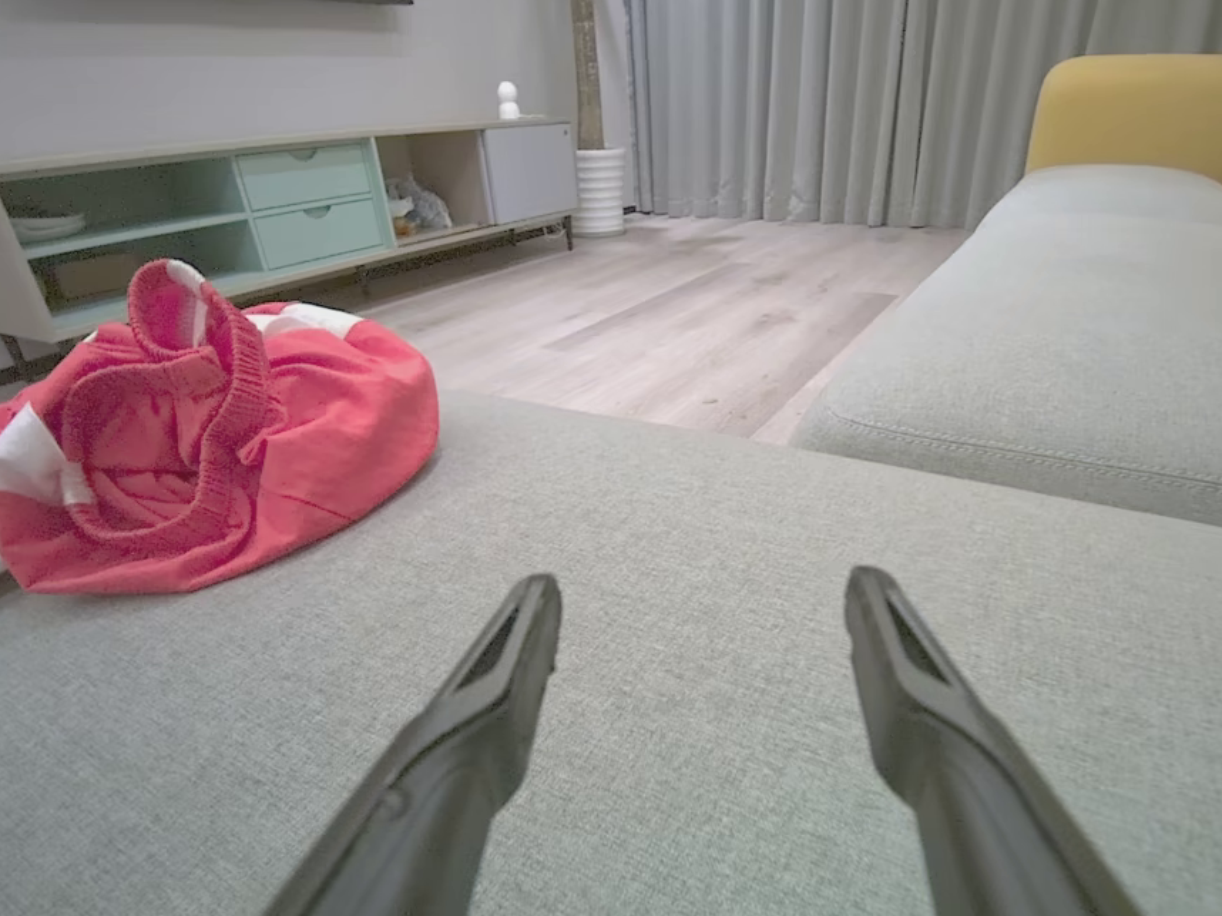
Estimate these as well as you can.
[request] Grasp planning: width of the red garment seen at x=225, y=426? Roughly is fine. Tell me briefly.
[reply] Close to 215 mm.
[request] what depth is the red garment seen at x=225, y=426 at
Roughly is fine. Tell me briefly.
[reply] It's roughly 314 mm from the lens.
[request] What depth does the camera see the grey cushion seen at x=1130, y=362 at? Roughly is fine. Tell me briefly.
[reply] Approximately 573 mm.
[request] Can you estimate how far the red garment seen at x=225, y=426 is from the grey cushion seen at x=1130, y=362? Roughly is fine. Tell me briefly.
[reply] ~633 mm
